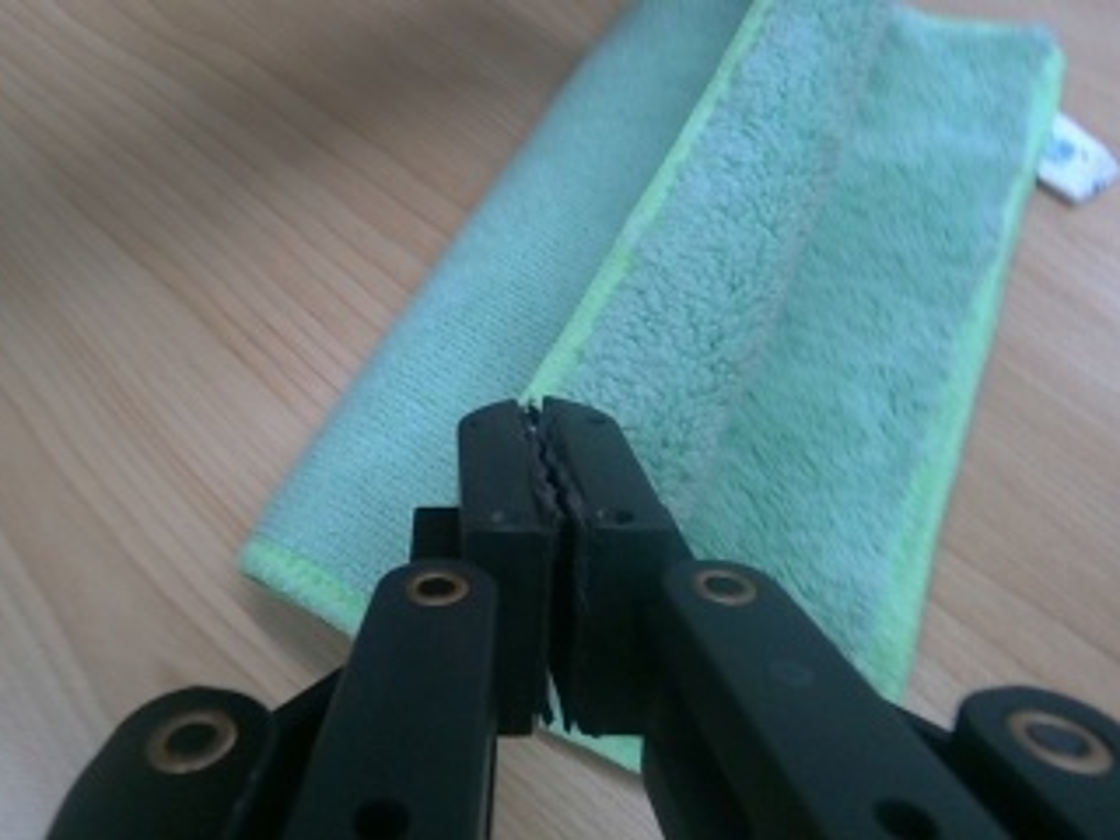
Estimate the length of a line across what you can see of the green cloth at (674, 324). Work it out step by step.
Real span ≈ 12.9 cm
Edge pixels: (442, 264), (970, 402)
Apparent span = sqrt((970 - 442)^2 + (402 - 264)^2) = 546 px
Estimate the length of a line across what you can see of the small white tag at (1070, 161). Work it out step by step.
Real span ≈ 1.8 cm
Edge pixels: (1048, 143), (1102, 187)
Apparent span = sqrt((1102 - 1048)^2 + (187 - 143)^2) = 70 px
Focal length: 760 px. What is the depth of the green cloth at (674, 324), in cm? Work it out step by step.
Depth = focal length * real span / apparent span = 760 * 12.9 / 546 = 18.0 cm
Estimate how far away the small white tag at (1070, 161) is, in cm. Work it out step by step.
Depth = focal length * real span / apparent span = 760 * 1.8 / 70 = 19.5 cm
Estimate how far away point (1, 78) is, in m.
0.252
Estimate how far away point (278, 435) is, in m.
0.180
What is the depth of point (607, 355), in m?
0.157
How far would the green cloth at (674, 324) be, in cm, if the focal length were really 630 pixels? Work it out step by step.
Depth = focal length * real span / apparent span = 630 * 12.9 / 546 = 14.9 cm
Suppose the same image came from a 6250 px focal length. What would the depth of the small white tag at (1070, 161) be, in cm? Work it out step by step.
Depth = focal length * real span / apparent span = 6250 * 1.8 / 70 = 160.7 cm
